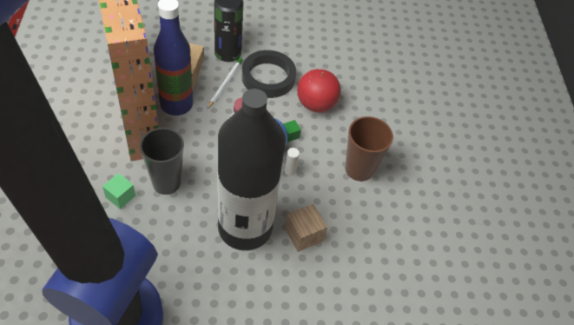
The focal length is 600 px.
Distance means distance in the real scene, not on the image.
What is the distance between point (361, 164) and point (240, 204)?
0.823 ft

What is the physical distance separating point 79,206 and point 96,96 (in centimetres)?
54.5

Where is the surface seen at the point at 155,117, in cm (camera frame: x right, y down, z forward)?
(-20.6, -7.0, 95.4)

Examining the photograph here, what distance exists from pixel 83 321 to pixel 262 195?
27.2cm

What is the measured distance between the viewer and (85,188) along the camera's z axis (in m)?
0.606

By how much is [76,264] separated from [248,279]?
0.323m

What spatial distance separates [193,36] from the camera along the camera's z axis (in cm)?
121.3

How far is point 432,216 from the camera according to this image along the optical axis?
1.017 m

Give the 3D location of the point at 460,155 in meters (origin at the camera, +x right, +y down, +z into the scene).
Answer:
(0.318, -0.012, 1.098)

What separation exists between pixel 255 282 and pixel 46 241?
37.3 cm

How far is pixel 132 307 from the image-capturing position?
0.785 m

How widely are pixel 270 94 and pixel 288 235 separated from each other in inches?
11.50

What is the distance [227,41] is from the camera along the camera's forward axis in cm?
113.0

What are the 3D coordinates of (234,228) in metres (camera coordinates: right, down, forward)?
(-0.078, 0.097, 0.898)

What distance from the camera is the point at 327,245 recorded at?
0.968m

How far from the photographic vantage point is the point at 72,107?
1.081 meters

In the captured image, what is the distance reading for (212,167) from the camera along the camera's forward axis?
103.4 centimetres

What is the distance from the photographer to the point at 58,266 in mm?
669
